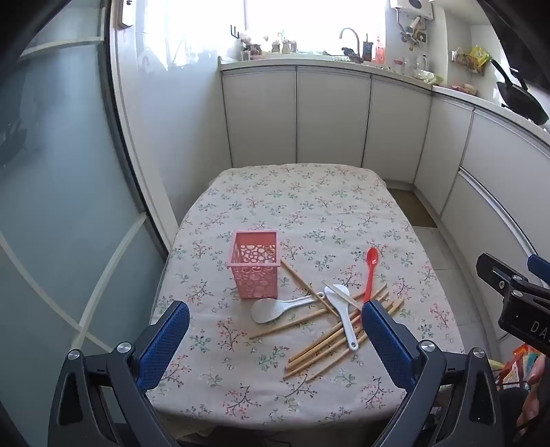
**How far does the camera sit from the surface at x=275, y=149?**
46.1 inches.

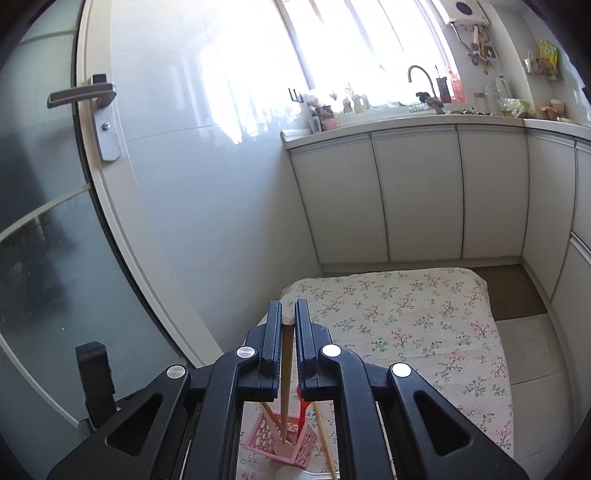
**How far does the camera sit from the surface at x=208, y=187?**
24.7 inches.

